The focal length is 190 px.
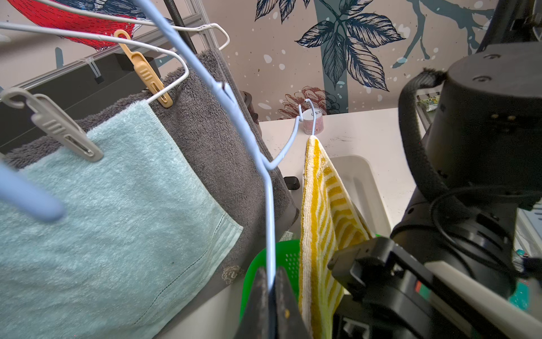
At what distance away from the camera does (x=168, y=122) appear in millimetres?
249

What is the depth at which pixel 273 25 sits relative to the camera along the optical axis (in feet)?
2.152

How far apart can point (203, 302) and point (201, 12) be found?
85.2 centimetres

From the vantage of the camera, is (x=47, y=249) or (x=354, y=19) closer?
(x=47, y=249)

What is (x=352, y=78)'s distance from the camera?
27.79 inches

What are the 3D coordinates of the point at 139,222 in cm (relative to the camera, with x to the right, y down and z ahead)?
(-15.9, 6.4, 23.1)

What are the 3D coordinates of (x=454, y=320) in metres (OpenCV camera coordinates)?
(0.080, 0.063, 0.082)

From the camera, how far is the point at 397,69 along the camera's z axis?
2.127ft

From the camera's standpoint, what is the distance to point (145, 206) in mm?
227

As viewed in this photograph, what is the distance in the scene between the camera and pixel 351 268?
0.103m

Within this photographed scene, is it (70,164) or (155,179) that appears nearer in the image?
(70,164)

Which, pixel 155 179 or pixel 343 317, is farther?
pixel 155 179

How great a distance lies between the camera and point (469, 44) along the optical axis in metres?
0.556

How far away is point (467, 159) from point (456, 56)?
0.733 meters

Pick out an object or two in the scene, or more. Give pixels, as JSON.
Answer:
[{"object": "light blue hanger", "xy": [26, 193]}]

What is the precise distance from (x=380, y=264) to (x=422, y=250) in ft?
0.135

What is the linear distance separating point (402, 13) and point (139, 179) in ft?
2.462

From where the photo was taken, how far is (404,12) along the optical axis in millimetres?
541
